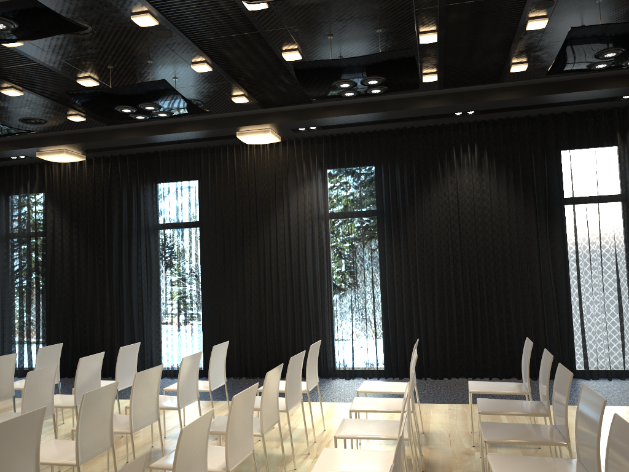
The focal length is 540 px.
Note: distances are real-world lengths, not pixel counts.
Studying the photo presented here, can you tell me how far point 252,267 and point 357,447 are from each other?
12.5 feet

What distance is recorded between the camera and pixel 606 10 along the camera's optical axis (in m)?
4.67

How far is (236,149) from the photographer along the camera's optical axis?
8.13 m

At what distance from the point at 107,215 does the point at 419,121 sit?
4.92 metres

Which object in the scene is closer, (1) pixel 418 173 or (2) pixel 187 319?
(1) pixel 418 173

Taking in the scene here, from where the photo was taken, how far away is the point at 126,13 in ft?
14.3

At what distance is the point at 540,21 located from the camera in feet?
15.6

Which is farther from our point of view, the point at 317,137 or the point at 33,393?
the point at 317,137

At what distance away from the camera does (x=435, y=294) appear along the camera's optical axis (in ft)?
24.1

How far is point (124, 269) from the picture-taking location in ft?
27.6

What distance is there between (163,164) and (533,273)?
5.56 metres

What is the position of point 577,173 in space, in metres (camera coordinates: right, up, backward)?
(3.41, 0.82, -7.07)

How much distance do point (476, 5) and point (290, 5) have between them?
154 cm

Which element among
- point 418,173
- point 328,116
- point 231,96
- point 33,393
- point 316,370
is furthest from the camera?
point 418,173

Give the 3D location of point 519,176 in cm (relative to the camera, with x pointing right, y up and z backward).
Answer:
(270, 79, -716)

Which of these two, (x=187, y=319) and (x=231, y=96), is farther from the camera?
(x=187, y=319)

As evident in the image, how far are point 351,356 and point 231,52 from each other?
4400 mm

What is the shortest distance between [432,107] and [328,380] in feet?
12.9

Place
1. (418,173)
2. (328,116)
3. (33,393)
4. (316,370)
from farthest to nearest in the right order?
(418,173) → (328,116) → (316,370) → (33,393)

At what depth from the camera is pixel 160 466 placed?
3132 millimetres

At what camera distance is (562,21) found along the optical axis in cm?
485

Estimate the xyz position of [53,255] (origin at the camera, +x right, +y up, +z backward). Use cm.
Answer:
(-415, -32, -868)

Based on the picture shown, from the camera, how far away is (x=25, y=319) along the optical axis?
347 inches
